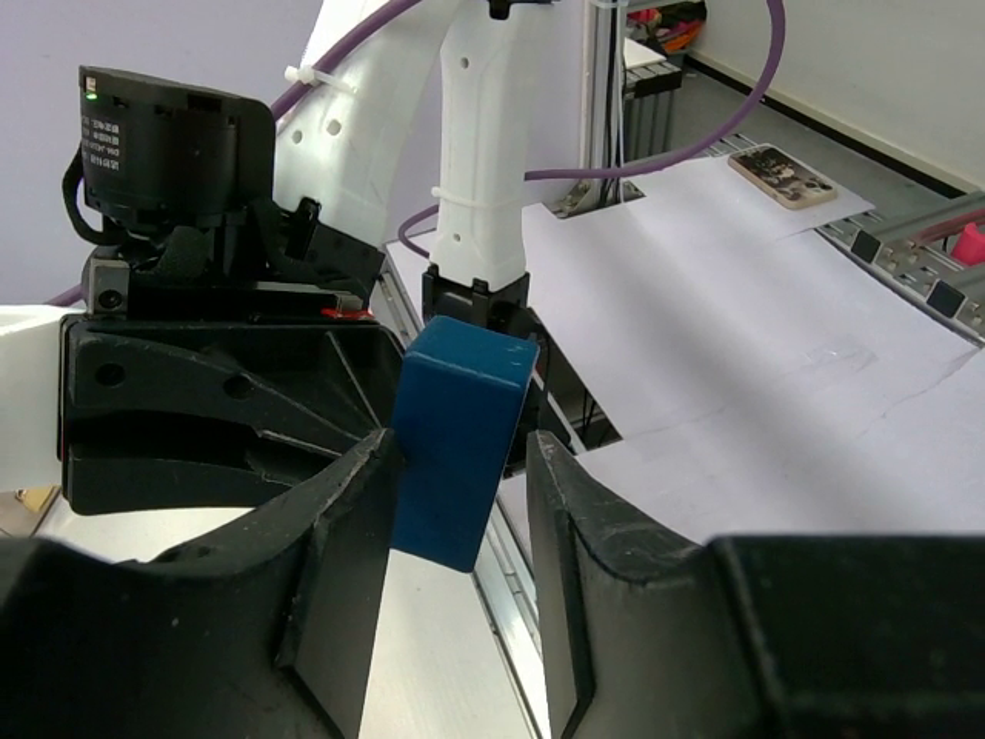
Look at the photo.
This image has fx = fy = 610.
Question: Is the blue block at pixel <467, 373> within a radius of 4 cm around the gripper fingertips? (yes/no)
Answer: yes

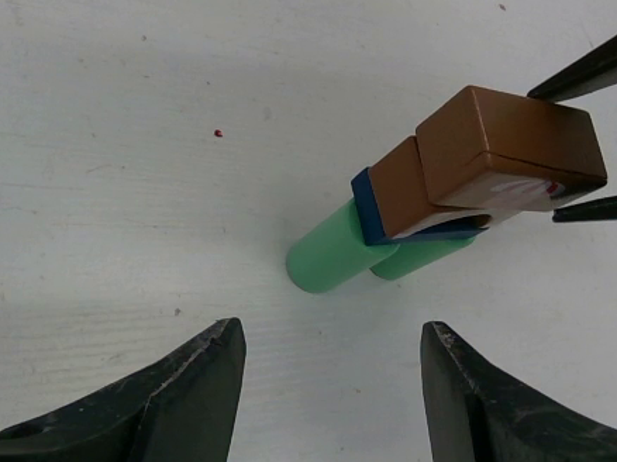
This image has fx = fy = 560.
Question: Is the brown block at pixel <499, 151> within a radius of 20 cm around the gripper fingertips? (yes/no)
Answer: yes

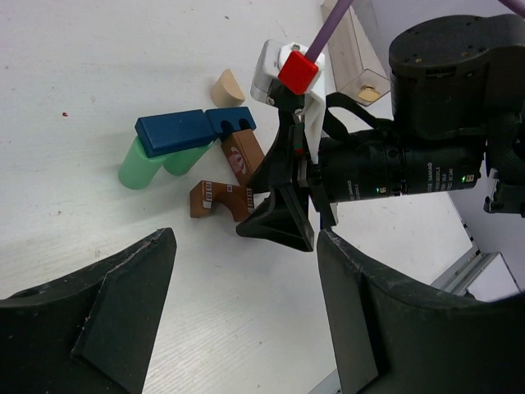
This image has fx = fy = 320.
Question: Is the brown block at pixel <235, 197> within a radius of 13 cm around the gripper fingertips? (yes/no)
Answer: no

